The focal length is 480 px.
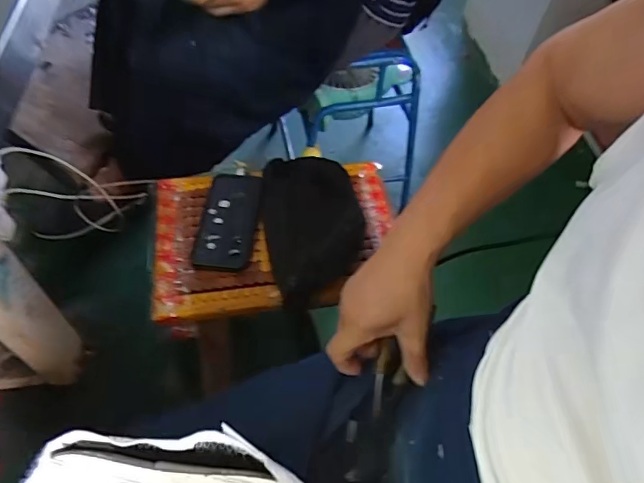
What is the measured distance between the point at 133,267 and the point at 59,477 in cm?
94.2

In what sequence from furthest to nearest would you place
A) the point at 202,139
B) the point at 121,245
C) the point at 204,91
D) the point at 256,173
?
the point at 121,245 > the point at 202,139 > the point at 204,91 > the point at 256,173

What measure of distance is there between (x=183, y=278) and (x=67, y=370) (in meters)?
0.503

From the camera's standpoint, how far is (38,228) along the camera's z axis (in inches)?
46.57

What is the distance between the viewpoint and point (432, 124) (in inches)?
71.32

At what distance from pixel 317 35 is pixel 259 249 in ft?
1.445

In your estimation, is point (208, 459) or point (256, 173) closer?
point (208, 459)

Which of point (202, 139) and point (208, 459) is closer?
point (208, 459)

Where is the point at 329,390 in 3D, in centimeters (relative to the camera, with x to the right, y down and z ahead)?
(0.7, 14.4, 47.2)

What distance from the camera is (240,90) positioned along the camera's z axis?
92.3 cm

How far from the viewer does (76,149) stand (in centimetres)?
130.2

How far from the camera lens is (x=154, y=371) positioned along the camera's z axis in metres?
1.077

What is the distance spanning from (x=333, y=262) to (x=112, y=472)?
0.374 m

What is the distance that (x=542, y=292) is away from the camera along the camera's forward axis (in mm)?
325

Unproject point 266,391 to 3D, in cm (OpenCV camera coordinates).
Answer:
(-5.6, 15.1, 48.9)

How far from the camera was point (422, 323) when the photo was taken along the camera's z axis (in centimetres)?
44.7

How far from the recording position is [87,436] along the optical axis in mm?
350

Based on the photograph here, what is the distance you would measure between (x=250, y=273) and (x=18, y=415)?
80.5cm

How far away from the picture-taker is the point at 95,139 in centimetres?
130.4

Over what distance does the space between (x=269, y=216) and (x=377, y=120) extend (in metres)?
1.039

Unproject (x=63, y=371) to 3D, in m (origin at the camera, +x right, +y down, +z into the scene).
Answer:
(-0.521, 0.261, 0.961)

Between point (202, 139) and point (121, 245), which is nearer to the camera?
point (202, 139)

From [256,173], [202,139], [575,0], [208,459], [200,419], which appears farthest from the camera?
[575,0]
